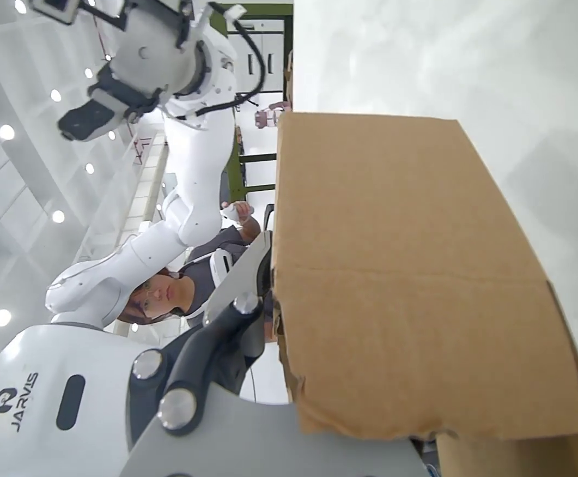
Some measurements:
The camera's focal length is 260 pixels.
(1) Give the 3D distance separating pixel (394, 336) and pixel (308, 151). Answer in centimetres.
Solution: Roughly 7.3 cm.
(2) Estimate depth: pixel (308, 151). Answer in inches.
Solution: Roughly 4.0 in.
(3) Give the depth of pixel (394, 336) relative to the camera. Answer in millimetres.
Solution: Roughly 65 mm.
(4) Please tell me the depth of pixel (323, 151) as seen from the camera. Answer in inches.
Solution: Roughly 4.0 in.
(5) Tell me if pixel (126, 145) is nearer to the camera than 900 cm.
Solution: Yes.
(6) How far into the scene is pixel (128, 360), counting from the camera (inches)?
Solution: Roughly 16.2 in.
